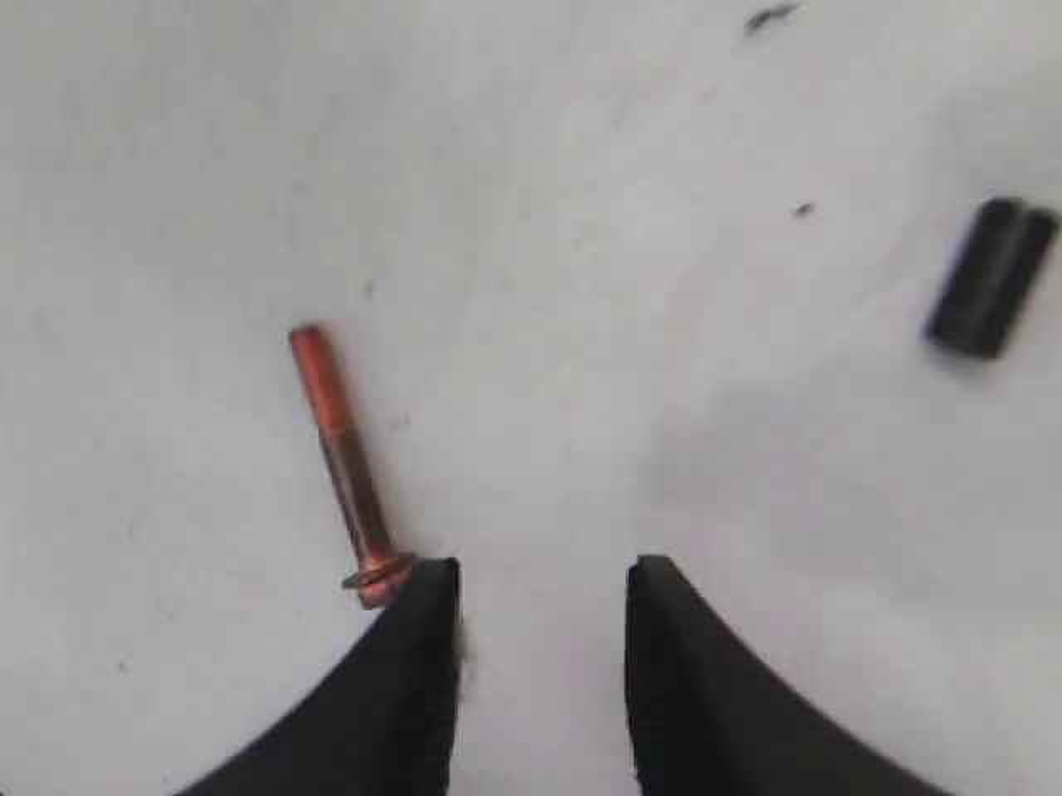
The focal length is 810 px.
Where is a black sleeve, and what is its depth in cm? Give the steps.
Pixel: (989, 272)
Opposite edges: (956, 355), (1026, 203)
Span in pixels = √((1026 - 956)² + (355 - 203)²) = 167 px
Actual span ≈ 3.6 cm
Depth = focal length · actual span / span in pixels = 810 · 3.6 / 167 = 17.5 cm
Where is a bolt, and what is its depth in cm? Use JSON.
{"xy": [347, 466], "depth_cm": 20.9}
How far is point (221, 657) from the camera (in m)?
0.229
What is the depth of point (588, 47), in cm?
19.0
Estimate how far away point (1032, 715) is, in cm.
20.8
